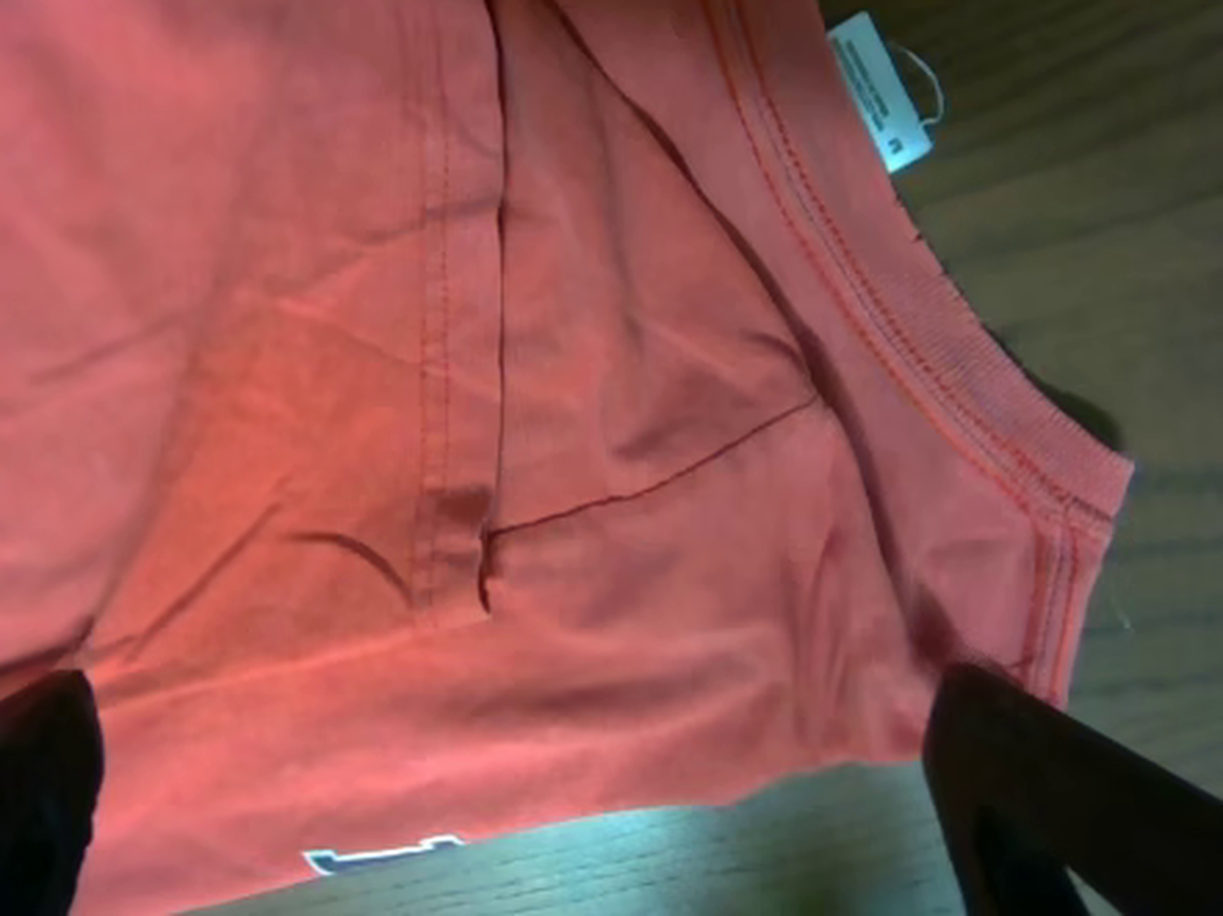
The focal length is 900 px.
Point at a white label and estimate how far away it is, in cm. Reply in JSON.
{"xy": [867, 70], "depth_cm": 18.6}
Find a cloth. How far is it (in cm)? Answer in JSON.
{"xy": [308, 336], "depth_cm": 21.9}
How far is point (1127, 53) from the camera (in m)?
0.177
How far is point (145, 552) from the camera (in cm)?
24.2
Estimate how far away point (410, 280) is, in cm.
21.2
